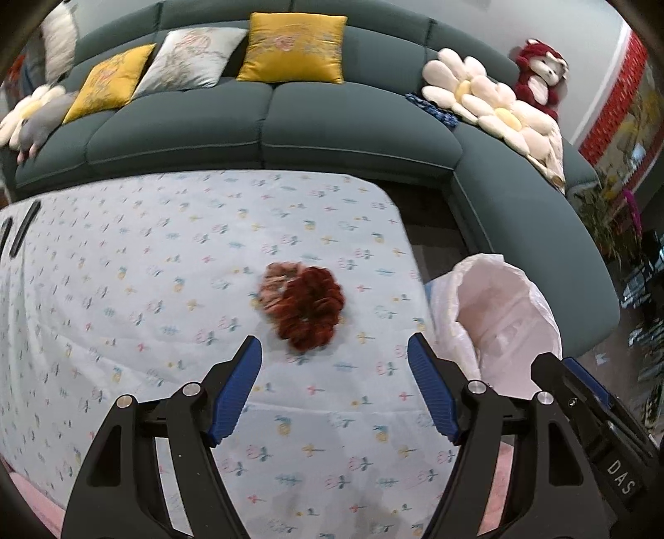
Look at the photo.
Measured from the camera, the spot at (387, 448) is 0.207 meters away.
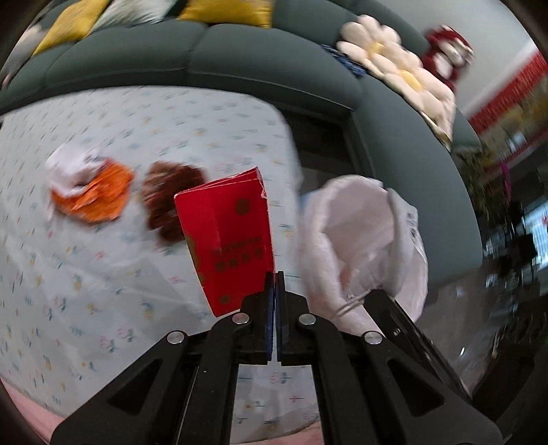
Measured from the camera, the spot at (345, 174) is 1.033 meters away.
